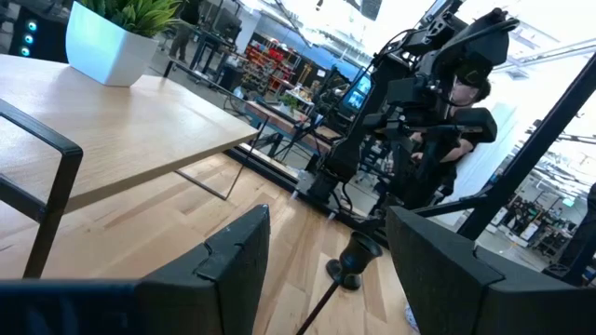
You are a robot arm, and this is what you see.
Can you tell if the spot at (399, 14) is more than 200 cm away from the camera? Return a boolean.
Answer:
true
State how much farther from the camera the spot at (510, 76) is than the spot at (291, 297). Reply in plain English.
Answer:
About 320.5 cm further away.
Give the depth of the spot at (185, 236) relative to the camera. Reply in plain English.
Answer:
42.1 cm from the camera.
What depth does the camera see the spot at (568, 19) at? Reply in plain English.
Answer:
About 309.0 cm from the camera.
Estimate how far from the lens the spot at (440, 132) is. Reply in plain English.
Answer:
The depth is 42.4 cm.
